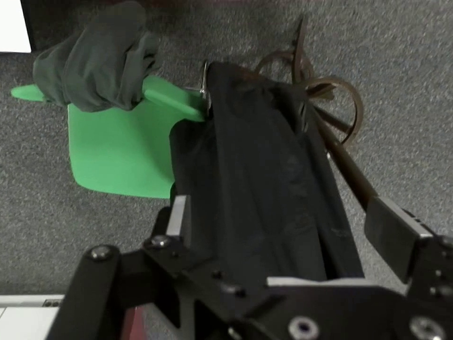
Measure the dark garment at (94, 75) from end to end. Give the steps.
Actual span ≈ 28.9 cm
Endpoints: (55, 102), (153, 35)
Span in the image = sqrt((153 - 55)^2 + (102 - 35)^2) = 119 px
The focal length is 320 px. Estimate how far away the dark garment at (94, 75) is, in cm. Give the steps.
Depth = focal length * actual span / span in the image = 320 * 28.9 / 119 = 77.7 cm
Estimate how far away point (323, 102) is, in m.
1.546
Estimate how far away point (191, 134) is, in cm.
76.4
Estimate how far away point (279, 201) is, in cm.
40.5
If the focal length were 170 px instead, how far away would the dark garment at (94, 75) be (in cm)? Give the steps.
Depth = focal length * actual span / span in the image = 170 * 28.9 / 119 = 41.3 cm
